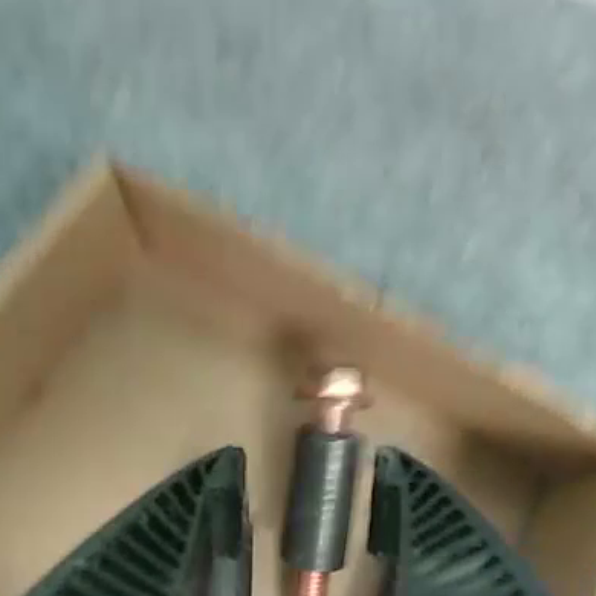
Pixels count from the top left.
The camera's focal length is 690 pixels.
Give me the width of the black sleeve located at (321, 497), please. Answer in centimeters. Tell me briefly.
Width-wise, the black sleeve located at (321, 497) comes in at 1.6 centimeters.

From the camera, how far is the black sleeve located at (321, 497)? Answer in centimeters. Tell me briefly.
The camera sees the black sleeve located at (321, 497) at a depth of 18.0 centimeters.

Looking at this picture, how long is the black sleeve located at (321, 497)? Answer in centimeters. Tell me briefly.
In real life, the black sleeve located at (321, 497) is about 3.5 centimeters long.

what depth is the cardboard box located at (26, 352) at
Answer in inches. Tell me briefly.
The distance between the lens and the cardboard box located at (26, 352) is 7.1 inches.

